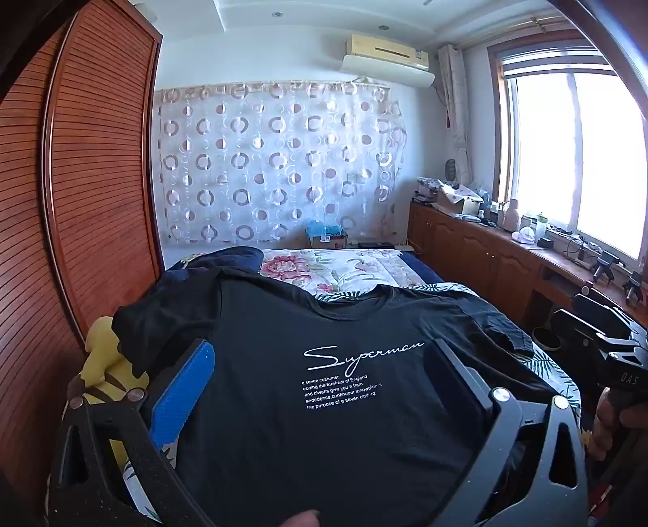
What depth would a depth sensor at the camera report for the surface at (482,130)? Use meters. 1.57 meters
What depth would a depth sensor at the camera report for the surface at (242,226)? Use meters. 2.10 meters
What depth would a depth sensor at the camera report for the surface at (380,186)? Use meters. 2.15 meters
